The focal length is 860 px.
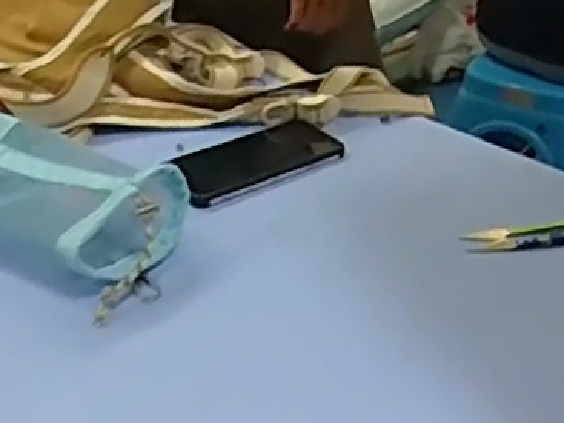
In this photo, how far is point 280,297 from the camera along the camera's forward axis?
641 mm

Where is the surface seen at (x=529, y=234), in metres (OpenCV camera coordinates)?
(0.198, 0.018, 0.680)

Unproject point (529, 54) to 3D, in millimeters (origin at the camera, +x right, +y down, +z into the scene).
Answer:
(505, -319, 1751)

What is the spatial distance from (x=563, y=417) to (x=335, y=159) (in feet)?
1.134

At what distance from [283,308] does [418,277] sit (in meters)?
0.110

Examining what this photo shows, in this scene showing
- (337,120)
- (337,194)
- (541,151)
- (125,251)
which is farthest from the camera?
(541,151)

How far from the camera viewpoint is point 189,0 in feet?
4.444

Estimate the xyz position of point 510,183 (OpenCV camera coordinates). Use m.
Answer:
(0.202, -0.024, 0.751)

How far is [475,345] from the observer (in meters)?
0.598

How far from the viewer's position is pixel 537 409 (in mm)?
544

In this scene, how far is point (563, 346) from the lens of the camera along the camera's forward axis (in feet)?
1.907

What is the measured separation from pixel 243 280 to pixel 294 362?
0.084m

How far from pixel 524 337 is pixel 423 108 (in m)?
0.342

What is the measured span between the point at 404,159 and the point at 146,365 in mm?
334

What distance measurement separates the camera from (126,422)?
0.557 m

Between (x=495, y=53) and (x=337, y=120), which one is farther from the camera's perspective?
(x=495, y=53)

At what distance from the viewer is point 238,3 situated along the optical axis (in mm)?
1302

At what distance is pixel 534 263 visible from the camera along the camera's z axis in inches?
25.45

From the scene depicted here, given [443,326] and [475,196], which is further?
[475,196]

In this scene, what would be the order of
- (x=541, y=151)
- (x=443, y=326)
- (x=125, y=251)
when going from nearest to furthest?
(x=443, y=326) → (x=125, y=251) → (x=541, y=151)

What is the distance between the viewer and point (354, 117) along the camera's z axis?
0.863 metres

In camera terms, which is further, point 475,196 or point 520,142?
point 520,142

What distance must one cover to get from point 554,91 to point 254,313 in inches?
44.44
